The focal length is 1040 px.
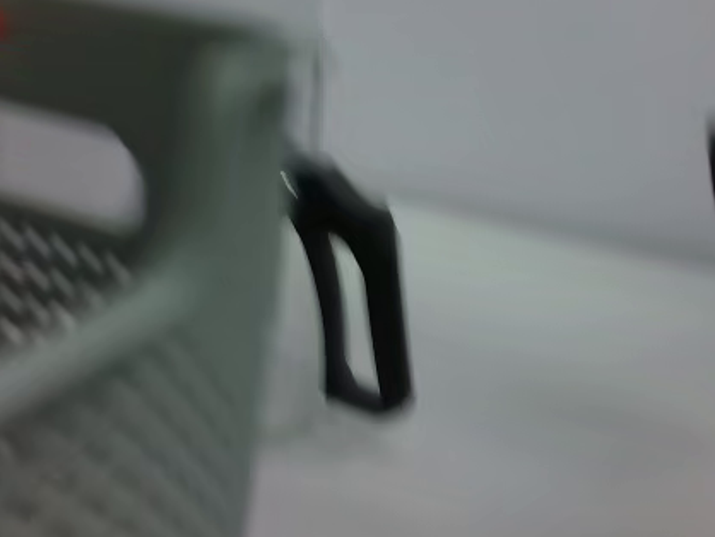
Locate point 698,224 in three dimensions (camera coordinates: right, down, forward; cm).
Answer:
(26.0, -3.4, 80.0)

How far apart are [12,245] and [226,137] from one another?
15.6 cm

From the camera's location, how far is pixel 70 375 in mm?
158

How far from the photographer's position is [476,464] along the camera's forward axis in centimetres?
47.4

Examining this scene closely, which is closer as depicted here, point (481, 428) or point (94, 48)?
point (94, 48)

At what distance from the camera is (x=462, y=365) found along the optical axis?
572 mm

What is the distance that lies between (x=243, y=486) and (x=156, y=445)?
0.187 ft

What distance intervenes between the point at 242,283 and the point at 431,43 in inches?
25.08

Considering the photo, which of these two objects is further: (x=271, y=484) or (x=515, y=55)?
(x=515, y=55)

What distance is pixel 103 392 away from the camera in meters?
0.18

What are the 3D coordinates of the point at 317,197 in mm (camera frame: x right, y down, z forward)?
(-17, -30, 434)

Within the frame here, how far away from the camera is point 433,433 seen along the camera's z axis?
0.49 metres

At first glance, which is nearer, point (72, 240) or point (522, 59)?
point (72, 240)

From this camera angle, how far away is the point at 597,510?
1.477 feet

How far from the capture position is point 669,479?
19.03 inches

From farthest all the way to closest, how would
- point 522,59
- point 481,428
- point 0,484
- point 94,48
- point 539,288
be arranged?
1. point 522,59
2. point 539,288
3. point 481,428
4. point 94,48
5. point 0,484

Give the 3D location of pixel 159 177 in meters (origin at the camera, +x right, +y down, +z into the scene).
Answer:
(-0.055, -0.026, 0.291)

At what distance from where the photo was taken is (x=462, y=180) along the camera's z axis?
0.85 metres

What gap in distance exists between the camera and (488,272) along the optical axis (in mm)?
721

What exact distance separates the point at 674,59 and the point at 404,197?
0.24 meters

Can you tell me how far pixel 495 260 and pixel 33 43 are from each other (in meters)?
0.49

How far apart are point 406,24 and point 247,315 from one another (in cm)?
63.7

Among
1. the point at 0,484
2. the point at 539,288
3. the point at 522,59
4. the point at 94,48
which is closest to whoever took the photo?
the point at 0,484
